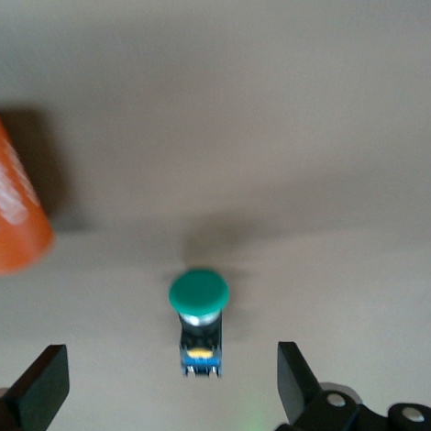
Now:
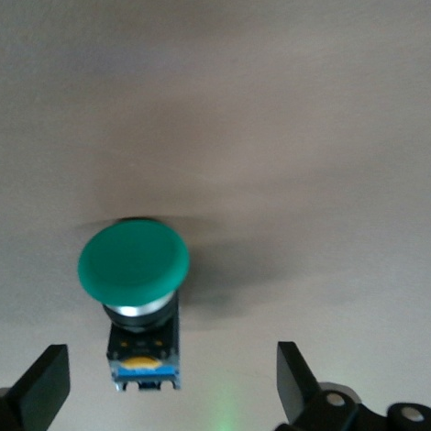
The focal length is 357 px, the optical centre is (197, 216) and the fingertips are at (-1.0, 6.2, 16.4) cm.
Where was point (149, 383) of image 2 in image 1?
[202, 370]
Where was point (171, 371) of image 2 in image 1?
[217, 362]
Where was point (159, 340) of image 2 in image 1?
[210, 340]
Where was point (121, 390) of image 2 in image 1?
[185, 374]
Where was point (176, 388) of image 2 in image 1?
[219, 376]
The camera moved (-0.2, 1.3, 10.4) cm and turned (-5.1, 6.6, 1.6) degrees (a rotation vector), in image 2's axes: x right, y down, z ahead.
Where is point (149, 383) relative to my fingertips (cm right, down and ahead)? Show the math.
In image 1: (202, 370)
Lens distortion: small
With the camera's turn undone = (202, 370) rotated by (5.1, -6.6, -1.6) degrees = (165, 335)
Shift in y = 335 − 383 = -48 px
Pixels from centre = 335 − 216 = 119 px
Depth = (focal length × move down − pixels from centre × move ahead) / shift = (357 × 1.3 − 119 × 10.4) / (-48) = (464.1 − 1237.6) / (-48) = -773.5 / (-48) = 16.1 cm
Right of the camera = (x − centre x) × depth / focal length = (149 − 197) × 16.1 / 357 = -2.2 cm
Down from the camera = (y − centre y) × depth / focal length = (383 − 216) × 16.1 / 357 = 7.5 cm
Offset = (right, down, depth) − fingertips = (-2.2, 7.5, 16.1) − (-1.0, 6.2, 16.4) = (-1.2, 1.3, -0.3) cm
Between the fingers? maybe
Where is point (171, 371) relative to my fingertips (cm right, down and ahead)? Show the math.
In image 1: (217, 362)
Lens distortion: small
With the camera's turn undone = (217, 362) rotated by (5.1, -6.6, -1.6) degrees = (179, 326)
Shift in y = 326 − 371 = -45 px
Pixels from centre = 326 − 216 = 110 px
Depth = (focal length × move down − pixels from centre × move ahead) / shift = (357 × 1.3 − 110 × 10.4) / (-45) = (464.1 − 1144) / (-45) = -679.9 / (-45) = 15.1 cm
Right of the camera = (x − centre x) × depth / focal length = (171 − 197) × 15.1 / 357 = -1.1 cm
Down from the camera = (y − centre y) × depth / focal length = (371 − 216) × 15.1 / 357 = 6.6 cm
Offset = (right, down, depth) − fingertips = (-1.1, 6.6, 15.1) − (-1.0, 6.2, 16.4) = (-0.1, 0.4, -1.3) cm
Between the fingers? yes
